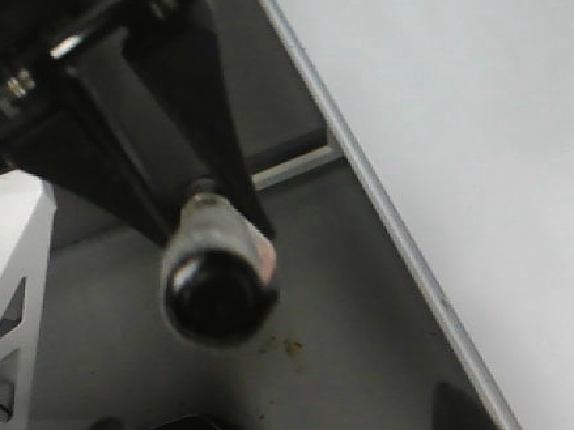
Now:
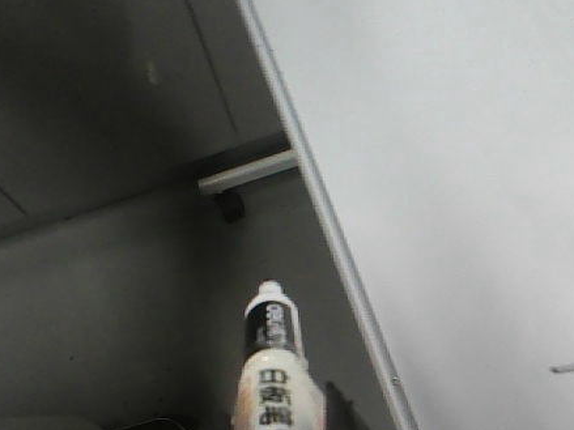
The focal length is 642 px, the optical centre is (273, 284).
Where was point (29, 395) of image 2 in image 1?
[52, 412]
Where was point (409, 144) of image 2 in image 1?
[453, 105]
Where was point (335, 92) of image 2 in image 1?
[375, 74]
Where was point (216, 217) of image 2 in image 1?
hidden
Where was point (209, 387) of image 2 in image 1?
[229, 389]
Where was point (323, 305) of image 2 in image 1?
[331, 304]
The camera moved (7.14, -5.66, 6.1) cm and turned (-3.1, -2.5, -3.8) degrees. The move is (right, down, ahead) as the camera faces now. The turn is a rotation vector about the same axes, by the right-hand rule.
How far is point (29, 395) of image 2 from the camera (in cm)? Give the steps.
Same point in image 1: (52, 412)
Lens distortion: small
With the camera's turn undone = (52, 412) rotated by (3.1, 2.5, 3.8) degrees = (78, 361)
Disparity in x = 78 - 29 = 49 px
Pixels from centre = 78 - 273 = -195 px
Depth = (focal length × move right - pixels from centre × move ahead) / disparity = (642 × 7.14 - (-195) × 6.1) / 49 = (4583.88 - (-1189.5)) / 49 = 5773.38 / 49 = 117.8 cm
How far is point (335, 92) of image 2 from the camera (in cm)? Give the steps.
Same point in image 1: (375, 74)
Lens distortion: small
With the camera's turn undone = (375, 74) rotated by (3.1, 2.5, 3.8) degrees = (421, 41)
Disparity in x = 421 - 335 = 86 px
Pixels from centre = 421 - 273 = 148 px
Depth = (focal length × move right - pixels from centre × move ahead) / disparity = (642 × 7.14 - 148 × 6.1) / 86 = (4583.88 - 902.8) / 86 = 3681.08 / 86 = 42.8 cm
